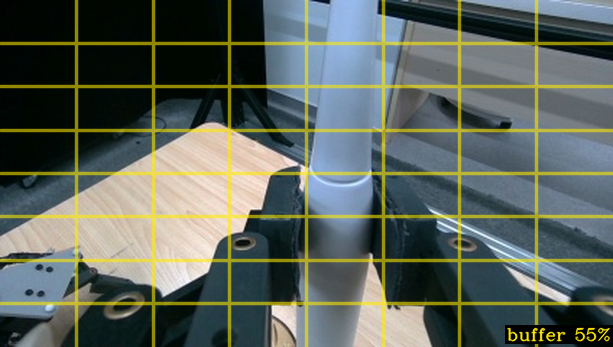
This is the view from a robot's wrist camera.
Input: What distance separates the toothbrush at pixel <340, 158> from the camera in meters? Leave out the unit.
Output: 0.08
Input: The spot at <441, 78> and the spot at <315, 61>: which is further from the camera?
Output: spot at <315, 61>
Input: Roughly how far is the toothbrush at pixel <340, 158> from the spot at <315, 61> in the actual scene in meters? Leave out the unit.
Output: 1.53
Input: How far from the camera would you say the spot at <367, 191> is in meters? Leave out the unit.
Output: 0.09
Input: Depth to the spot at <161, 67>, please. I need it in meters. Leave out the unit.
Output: 1.49
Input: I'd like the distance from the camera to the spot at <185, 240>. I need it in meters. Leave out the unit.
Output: 0.41
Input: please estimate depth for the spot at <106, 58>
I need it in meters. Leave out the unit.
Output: 1.28
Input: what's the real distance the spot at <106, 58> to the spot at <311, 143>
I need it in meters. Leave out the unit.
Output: 0.95
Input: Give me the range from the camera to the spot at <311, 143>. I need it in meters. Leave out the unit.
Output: 1.54
